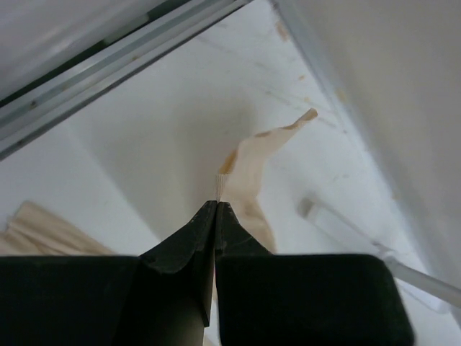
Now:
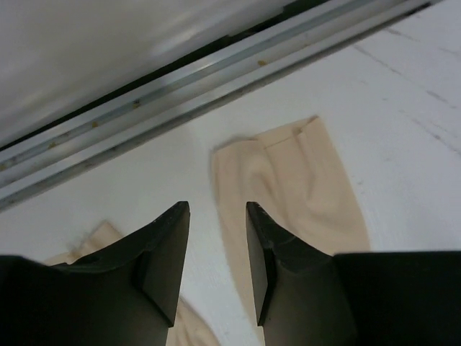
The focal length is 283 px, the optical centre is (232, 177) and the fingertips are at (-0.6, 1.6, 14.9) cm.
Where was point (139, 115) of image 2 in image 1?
[35, 114]
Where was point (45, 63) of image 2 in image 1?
out of view
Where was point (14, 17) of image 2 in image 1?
out of view
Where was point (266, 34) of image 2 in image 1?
[134, 36]
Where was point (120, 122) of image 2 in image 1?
[20, 122]
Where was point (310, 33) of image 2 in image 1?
[168, 32]
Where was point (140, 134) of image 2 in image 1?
[39, 128]
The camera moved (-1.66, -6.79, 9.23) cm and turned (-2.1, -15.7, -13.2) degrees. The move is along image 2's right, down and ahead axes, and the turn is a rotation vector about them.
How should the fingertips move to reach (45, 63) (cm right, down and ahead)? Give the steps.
In image 1: out of view, so can't triangulate
Depth ≈ 26.4 cm
Right of the camera ≈ -17.7 cm
Down from the camera ≈ -10.8 cm
Offset = (right, down, depth) - fingertips = (-17.7, -10.8, 26.4) - (-0.6, 1.6, 14.9) = (-17.1, -12.4, 11.5) cm
Would the fingertips close on that exact spot? no
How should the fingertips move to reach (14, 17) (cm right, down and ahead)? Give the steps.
In image 1: out of view, so can't triangulate
Depth ≈ 23.3 cm
Right of the camera ≈ -18.1 cm
Down from the camera ≈ -13.3 cm
Offset = (right, down, depth) - fingertips = (-18.1, -13.3, 23.3) - (-0.6, 1.6, 14.9) = (-17.5, -14.9, 8.4) cm
Would the fingertips close on that exact spot? no
